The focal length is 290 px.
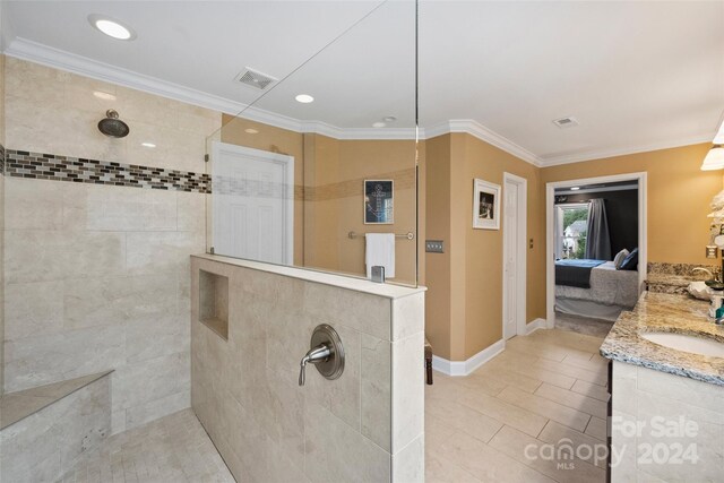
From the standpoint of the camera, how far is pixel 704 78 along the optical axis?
199cm

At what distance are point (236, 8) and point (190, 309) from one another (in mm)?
1987

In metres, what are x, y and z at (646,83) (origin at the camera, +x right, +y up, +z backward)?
(2.02, 1.12, -2.05)

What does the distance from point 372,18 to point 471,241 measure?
2163 millimetres

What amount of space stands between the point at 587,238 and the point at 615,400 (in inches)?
303

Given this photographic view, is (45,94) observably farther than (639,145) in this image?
No

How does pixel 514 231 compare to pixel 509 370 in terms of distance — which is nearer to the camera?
pixel 509 370

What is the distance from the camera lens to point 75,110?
1.81 meters

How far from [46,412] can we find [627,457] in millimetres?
2745

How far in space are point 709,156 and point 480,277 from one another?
2161 mm

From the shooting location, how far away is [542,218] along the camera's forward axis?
4.09 m

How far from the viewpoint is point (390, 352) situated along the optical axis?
0.81m

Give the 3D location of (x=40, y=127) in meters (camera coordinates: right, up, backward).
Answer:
(-1.91, 0.68, -1.71)

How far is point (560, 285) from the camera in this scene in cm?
532

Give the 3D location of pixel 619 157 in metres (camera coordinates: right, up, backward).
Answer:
(3.13, 1.02, -3.52)

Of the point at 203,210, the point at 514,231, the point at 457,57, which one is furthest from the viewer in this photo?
the point at 514,231

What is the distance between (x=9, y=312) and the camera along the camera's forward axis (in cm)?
164

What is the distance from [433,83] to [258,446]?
8.10 feet

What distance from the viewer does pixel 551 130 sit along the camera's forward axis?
2967mm

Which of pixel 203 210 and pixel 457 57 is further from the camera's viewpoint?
pixel 203 210

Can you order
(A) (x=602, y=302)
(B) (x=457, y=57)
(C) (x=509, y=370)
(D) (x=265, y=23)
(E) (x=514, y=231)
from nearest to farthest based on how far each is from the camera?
(D) (x=265, y=23)
(B) (x=457, y=57)
(C) (x=509, y=370)
(E) (x=514, y=231)
(A) (x=602, y=302)

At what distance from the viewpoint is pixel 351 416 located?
3.08ft

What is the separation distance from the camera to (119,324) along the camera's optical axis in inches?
77.5
